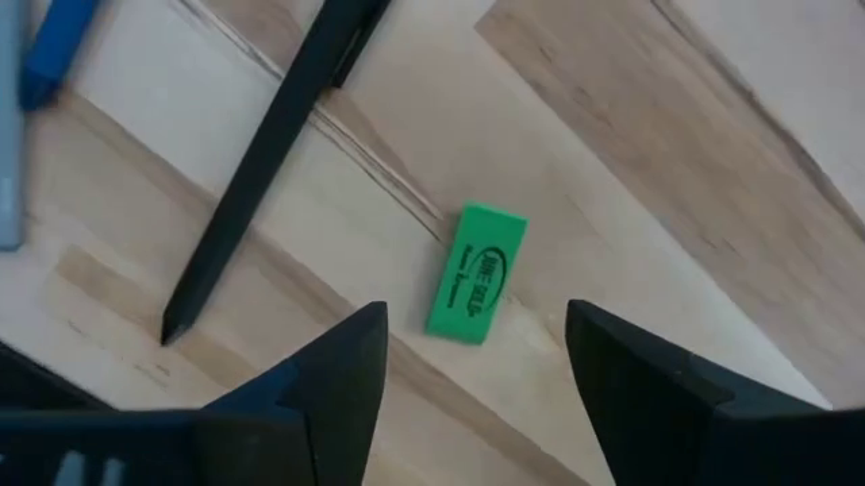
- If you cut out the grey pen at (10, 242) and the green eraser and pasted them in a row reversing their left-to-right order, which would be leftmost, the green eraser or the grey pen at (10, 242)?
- The green eraser
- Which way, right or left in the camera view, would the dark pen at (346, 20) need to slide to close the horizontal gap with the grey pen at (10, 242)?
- Left
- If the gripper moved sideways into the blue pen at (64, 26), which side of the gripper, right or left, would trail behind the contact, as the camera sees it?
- Right
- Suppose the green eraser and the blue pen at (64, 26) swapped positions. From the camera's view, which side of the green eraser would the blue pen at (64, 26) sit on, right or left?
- Right
